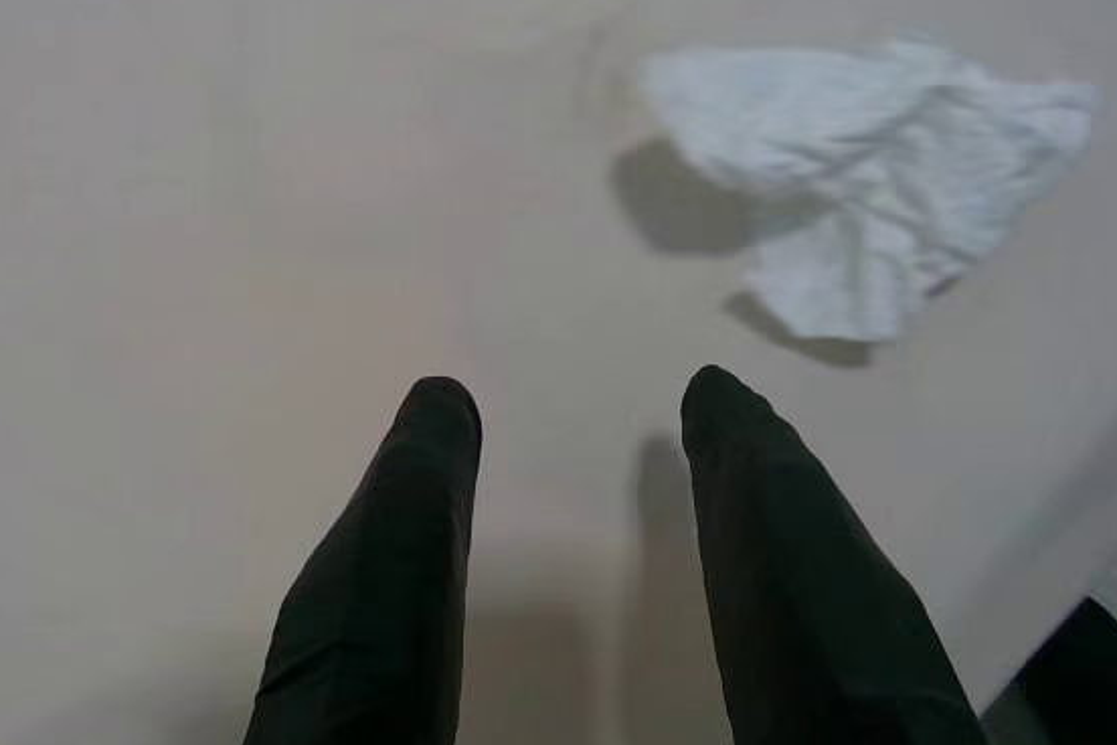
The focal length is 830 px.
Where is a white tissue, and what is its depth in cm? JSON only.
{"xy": [887, 169], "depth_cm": 13.0}
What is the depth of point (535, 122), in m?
0.15
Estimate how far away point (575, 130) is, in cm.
15.0
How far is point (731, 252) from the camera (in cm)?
14.3
